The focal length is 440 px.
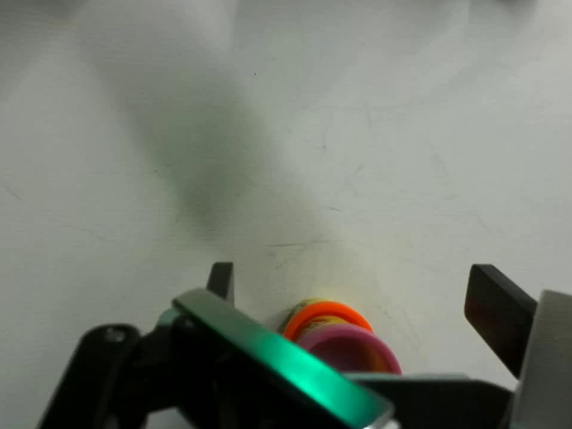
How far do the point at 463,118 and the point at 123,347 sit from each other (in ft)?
0.872

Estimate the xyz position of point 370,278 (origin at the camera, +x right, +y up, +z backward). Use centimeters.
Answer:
(5.5, -4.2, -28.9)

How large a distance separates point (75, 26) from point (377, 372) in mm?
276

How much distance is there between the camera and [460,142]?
29.1 cm

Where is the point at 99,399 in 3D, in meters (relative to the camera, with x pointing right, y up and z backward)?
(-0.035, -0.034, -0.079)

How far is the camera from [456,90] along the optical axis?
0.291 metres

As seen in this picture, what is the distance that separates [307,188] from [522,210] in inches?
5.59

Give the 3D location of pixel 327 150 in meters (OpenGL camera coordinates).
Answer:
(0.027, 0.042, -0.288)

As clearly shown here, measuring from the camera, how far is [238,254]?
28.5cm

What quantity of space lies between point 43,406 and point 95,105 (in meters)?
0.198

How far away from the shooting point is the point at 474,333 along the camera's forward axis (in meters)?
0.292

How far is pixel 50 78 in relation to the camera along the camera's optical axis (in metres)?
0.280

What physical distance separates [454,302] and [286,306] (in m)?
0.111

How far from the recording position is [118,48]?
28.2 centimetres

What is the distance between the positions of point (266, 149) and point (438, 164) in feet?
0.372

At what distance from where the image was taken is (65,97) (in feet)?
0.919

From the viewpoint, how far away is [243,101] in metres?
0.285

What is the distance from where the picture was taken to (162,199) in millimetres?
283
